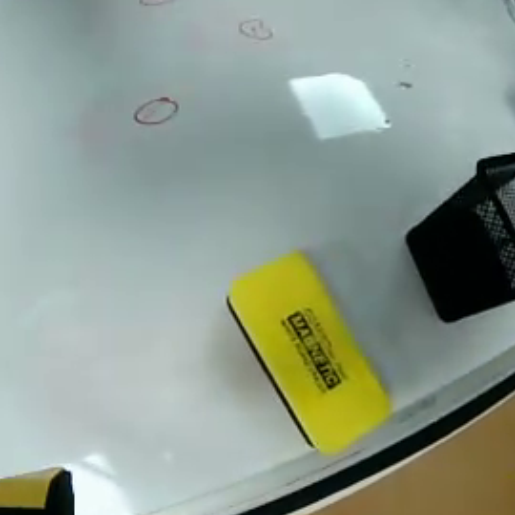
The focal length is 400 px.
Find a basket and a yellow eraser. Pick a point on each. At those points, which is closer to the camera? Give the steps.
Basket: at (512, 237), depth ~ 18.0 cm
Yellow eraser: at (283, 306), depth ~ 22.0 cm
Compare the depths: 18.0 < 22.0
Closer: basket
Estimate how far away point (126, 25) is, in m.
0.274
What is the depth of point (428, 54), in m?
0.336
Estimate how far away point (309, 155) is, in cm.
27.6
